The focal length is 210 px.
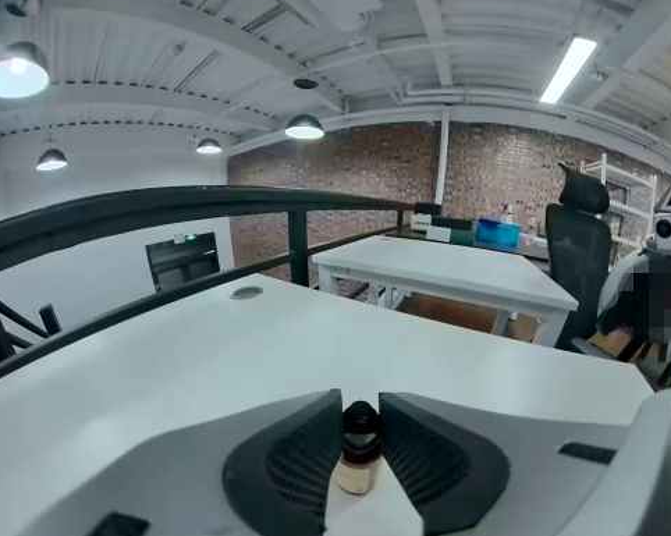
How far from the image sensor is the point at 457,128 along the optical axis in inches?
106.98

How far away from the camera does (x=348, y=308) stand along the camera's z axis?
0.36m

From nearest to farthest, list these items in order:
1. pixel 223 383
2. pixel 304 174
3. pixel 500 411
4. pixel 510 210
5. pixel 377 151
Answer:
pixel 500 411, pixel 223 383, pixel 510 210, pixel 377 151, pixel 304 174

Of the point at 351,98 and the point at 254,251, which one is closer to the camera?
the point at 351,98

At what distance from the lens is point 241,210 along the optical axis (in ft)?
1.80

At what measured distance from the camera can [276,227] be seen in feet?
16.28

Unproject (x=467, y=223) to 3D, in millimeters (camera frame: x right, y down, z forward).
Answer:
(797, -285, 1137)

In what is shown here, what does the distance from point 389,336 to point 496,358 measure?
0.15 metres

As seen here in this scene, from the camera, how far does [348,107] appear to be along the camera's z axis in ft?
11.19

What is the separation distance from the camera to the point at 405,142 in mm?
3205

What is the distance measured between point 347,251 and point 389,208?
0.94 m

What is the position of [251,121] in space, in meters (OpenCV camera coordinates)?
(-1.803, -3.069, 3.869)

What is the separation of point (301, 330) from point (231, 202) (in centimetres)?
40.2

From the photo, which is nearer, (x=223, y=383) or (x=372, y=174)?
(x=223, y=383)

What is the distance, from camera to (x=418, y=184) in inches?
129.03

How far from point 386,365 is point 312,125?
2.95 meters

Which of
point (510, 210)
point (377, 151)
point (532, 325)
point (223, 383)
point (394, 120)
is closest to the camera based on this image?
point (223, 383)

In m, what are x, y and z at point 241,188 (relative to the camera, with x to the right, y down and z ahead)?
(-0.247, -0.209, 0.521)

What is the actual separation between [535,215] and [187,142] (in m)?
7.19

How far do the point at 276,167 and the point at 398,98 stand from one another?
303.4 cm

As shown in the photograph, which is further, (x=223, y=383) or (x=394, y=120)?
(x=394, y=120)

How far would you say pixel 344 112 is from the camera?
134.84 inches

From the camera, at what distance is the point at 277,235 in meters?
5.00
